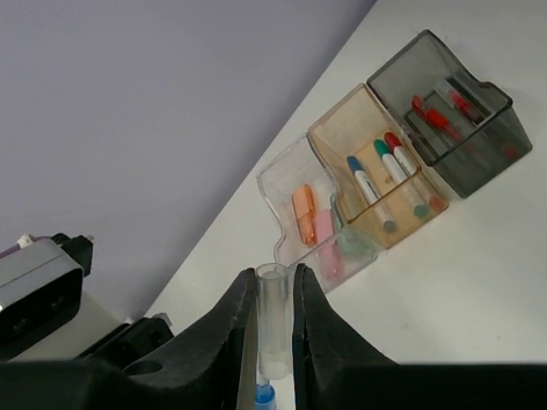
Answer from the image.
1. Need depth of pixel <183, 108> from the camera. Roughly is fine.
Pixel <183, 108> sits about 63 cm away.
2. depth of pixel <14, 173>
Roughly is fine.
Roughly 57 cm from the viewpoint.
3. Out of pixel <68, 206> and pixel <468, 174>, which is closer in?
That's pixel <468, 174>.
4. What's the z-distance of pixel <401, 246> from the camera? Roughly is fine.
I'd estimate 43 cm.
5. Looking at this photo, what's the depth of pixel <539, 122>? Roughly is fine.
Its depth is about 39 cm.
6. What's the z-distance of pixel <377, 53> from the camera? Roughly is fine.
I'd say 61 cm.
7. Could you work out the distance between pixel <183, 108> and pixel <14, 173>? Roughly is fine.
Estimated: 22 cm.
